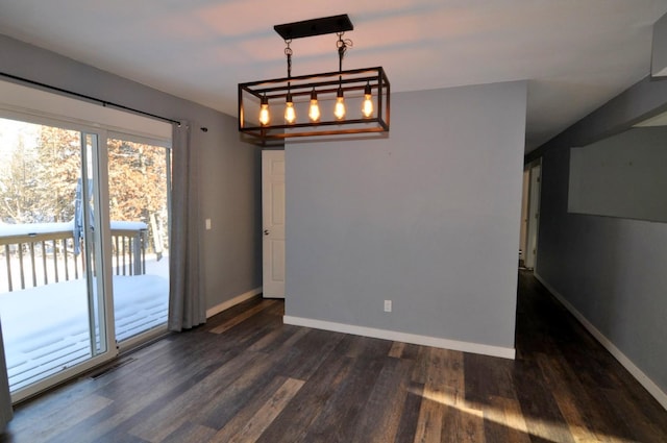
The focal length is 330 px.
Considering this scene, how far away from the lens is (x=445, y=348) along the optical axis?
3.30 metres

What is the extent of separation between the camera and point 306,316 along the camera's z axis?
3869 millimetres

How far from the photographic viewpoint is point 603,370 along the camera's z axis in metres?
2.90

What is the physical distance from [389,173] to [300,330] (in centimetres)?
200

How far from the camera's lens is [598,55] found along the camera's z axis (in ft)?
7.92

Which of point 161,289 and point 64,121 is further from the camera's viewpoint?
point 161,289

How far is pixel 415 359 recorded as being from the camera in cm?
310

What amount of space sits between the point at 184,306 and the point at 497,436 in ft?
10.3

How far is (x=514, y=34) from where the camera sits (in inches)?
84.6

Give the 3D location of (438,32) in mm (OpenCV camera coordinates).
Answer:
(675, -1216, 2131)

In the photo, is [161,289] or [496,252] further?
[161,289]

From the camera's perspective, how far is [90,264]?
9.50 ft

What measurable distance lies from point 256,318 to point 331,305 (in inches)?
39.8

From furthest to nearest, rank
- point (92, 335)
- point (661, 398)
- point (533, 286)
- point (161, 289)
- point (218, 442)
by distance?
point (533, 286) → point (161, 289) → point (92, 335) → point (661, 398) → point (218, 442)

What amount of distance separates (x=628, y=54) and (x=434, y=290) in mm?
2401

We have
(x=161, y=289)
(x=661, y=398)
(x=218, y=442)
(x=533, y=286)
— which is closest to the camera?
(x=218, y=442)

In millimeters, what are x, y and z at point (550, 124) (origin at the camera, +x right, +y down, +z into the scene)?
(2968, -1324, 4516)

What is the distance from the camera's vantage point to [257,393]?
253cm

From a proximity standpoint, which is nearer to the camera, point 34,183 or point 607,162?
point 34,183

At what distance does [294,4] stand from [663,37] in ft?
7.14

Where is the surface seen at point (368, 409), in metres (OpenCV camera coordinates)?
(0.25, 1.34, 2.36)

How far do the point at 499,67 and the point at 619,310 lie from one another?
253 cm

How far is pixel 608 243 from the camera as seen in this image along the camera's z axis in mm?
3418
